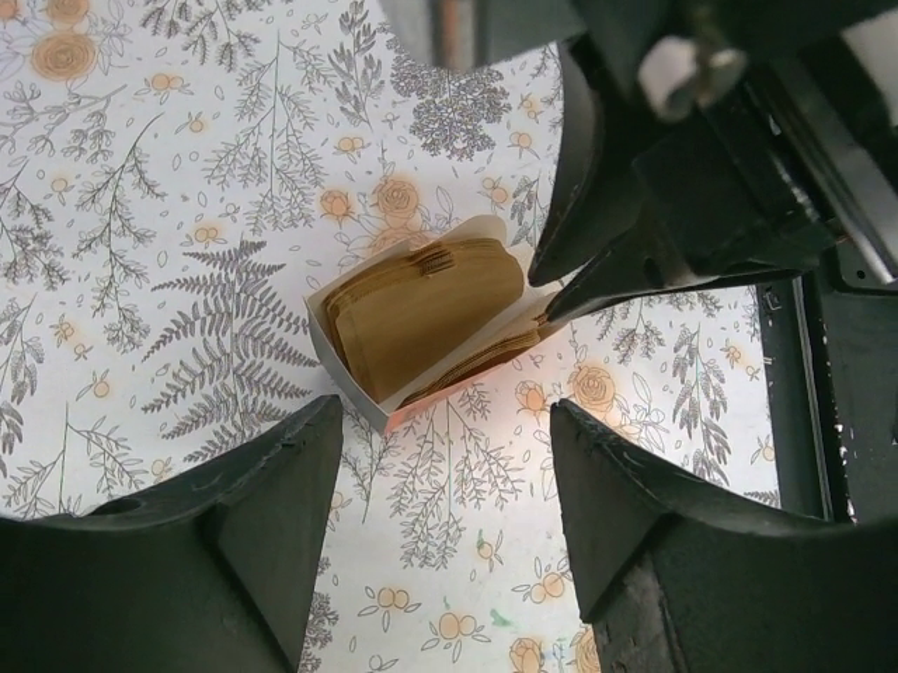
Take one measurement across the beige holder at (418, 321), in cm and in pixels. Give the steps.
Physical span ≈ 6.5 cm
Edge pixels: (391, 247), (470, 382)
Span in the image = √((470 − 391)² + (382 − 247)²) = 156 px
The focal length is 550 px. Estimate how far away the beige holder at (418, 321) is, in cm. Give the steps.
Depth = focal length × physical span / span in the image = 550 × 6.5 / 156 = 22.9 cm
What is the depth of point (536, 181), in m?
0.368
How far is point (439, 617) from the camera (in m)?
0.290
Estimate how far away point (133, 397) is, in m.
0.305
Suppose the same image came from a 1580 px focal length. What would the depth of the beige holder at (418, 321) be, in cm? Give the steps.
Depth = focal length × physical span / span in the image = 1580 × 6.5 / 156 = 65.8 cm
